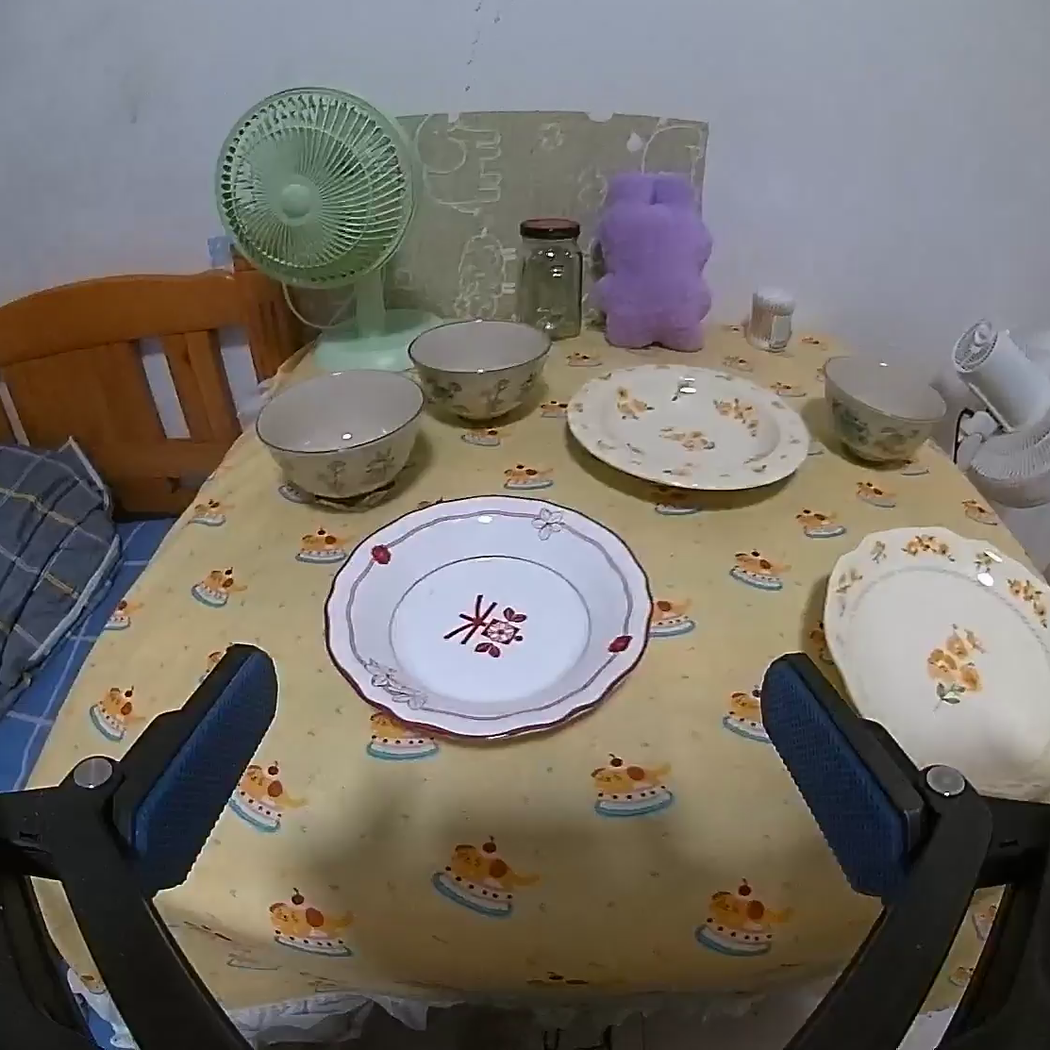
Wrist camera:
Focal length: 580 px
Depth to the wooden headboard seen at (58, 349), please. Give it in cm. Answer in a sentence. Measured from the camera, the wooden headboard seen at (58, 349) is 75.8cm away.
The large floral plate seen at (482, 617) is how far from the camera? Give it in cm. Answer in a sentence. Along the camera's viewing axis, the large floral plate seen at (482, 617) is 33.4cm out.
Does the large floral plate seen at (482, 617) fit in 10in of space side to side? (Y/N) Y
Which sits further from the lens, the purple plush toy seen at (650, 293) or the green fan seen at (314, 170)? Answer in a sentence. Of the two, the green fan seen at (314, 170) and the purple plush toy seen at (650, 293), the farther is the purple plush toy.
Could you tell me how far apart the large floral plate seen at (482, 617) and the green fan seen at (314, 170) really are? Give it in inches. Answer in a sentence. The Euclidean distance from the large floral plate seen at (482, 617) to the green fan seen at (314, 170) measures 16.6in.
